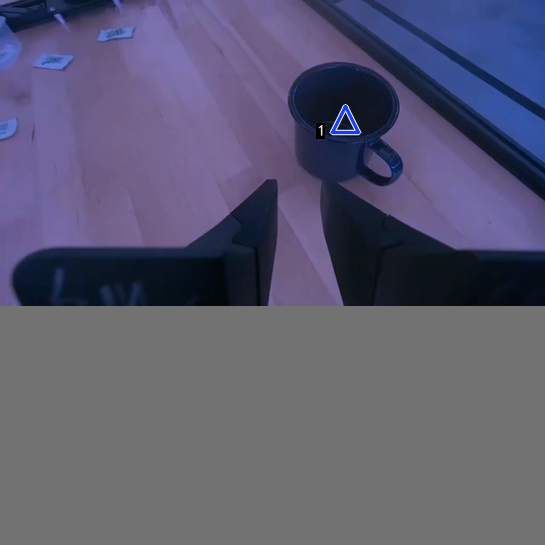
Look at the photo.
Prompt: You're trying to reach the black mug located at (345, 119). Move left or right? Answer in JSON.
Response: {"value": "right"}

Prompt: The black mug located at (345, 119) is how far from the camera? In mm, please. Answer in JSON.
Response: {"value_mm": 336}

